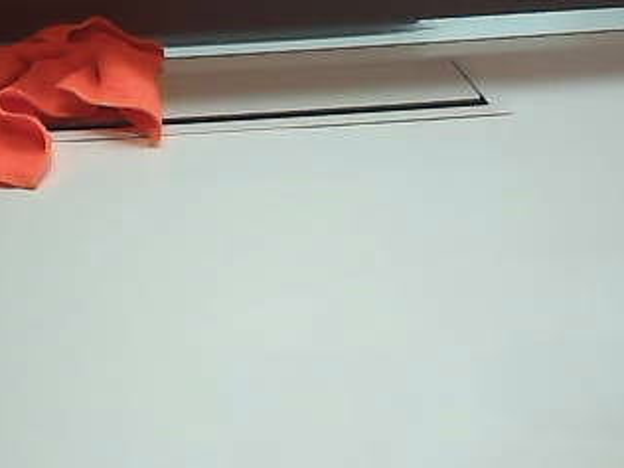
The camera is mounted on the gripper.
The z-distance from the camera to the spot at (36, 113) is 57 centimetres.
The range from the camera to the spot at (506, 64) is 67 centimetres.
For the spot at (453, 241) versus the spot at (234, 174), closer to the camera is the spot at (453, 241).
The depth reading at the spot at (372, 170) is 52 centimetres.
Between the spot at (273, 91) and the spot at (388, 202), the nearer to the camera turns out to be the spot at (388, 202).
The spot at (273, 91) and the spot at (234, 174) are 13 centimetres apart.
